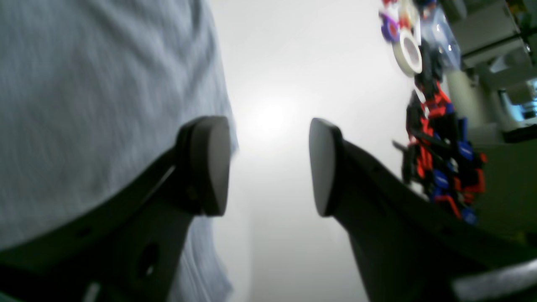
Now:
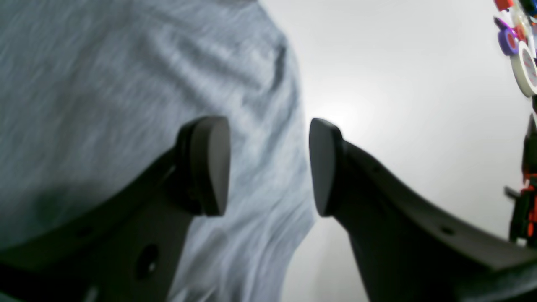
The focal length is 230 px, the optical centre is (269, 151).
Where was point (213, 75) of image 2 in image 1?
[132, 13]
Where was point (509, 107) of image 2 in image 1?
[394, 81]
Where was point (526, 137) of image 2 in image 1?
[408, 106]
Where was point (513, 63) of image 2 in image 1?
[394, 49]
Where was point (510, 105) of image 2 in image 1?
[395, 80]
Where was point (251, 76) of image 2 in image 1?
[170, 20]
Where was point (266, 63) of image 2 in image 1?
[184, 13]
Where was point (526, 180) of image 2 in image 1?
[412, 137]
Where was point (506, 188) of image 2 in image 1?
[393, 142]
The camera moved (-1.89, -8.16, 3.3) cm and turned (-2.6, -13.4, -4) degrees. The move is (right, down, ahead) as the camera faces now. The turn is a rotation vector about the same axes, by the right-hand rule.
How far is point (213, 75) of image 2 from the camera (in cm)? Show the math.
In image 1: (132, 13)
Lens distortion: small
With the camera's turn undone = (132, 13) rotated by (2.6, 13.4, 4) degrees = (204, 6)
Parallax in y = 6 - 75 = -69 px
Pixels from centre = 6 - 151 = -145 px
Depth = (focal length * move down - pixels from centre * move ahead) / parallax = (230 * (-8.16) - (-145) * 3.3) / (-69) = (-1876.8 - (-478.5)) / (-69) = -1398.3 / (-69) = 20.3 cm
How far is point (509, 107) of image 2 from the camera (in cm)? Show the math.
In image 1: (394, 81)
Lens distortion: small
With the camera's turn undone = (394, 81) rotated by (2.6, 13.4, 4) degrees = (485, 68)
Parallax in y = 68 - 107 = -39 px
Pixels from centre = 68 - 151 = -83 px
Depth = (focal length * move down - pixels from centre * move ahead) / parallax = (230 * (-8.16) - (-83) * 3.3) / (-39) = (-1876.8 - (-273.9)) / (-39) = -1602.9 / (-39) = 41.1 cm
